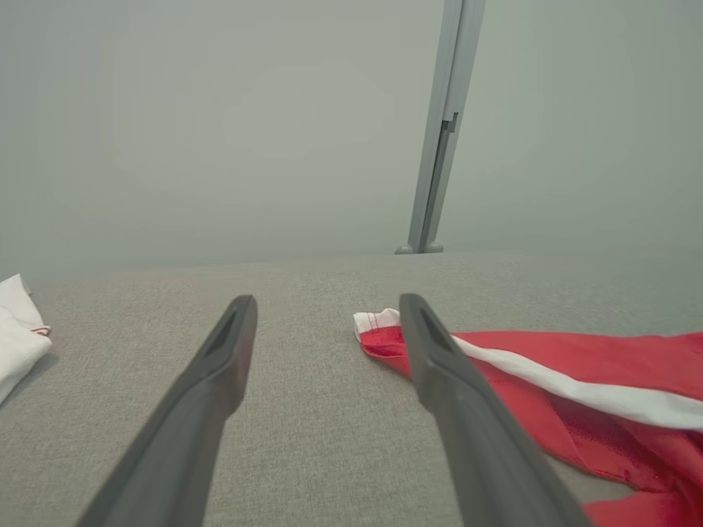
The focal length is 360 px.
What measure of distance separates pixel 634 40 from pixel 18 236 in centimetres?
117.0

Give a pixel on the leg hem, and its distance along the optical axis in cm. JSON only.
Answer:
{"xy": [380, 325], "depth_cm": 29.1}

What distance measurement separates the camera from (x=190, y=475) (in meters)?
0.058

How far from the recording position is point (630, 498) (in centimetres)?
18.3

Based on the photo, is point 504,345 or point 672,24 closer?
point 504,345

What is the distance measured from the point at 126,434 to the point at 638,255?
630mm

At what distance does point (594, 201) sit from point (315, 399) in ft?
2.764

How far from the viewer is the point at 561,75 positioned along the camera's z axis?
675 millimetres

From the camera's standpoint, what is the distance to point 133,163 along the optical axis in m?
0.588

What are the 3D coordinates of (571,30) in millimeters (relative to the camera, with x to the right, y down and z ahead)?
(385, -409, 640)

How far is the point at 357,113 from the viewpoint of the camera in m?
0.631

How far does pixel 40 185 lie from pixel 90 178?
84 mm

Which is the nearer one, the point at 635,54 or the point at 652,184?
the point at 635,54

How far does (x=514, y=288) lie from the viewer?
1.273 ft

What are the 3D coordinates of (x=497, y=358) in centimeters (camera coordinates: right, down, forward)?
(9.7, 6.3, 23.8)

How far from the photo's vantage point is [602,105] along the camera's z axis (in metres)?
0.715

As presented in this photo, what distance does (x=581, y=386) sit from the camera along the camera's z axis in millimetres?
212
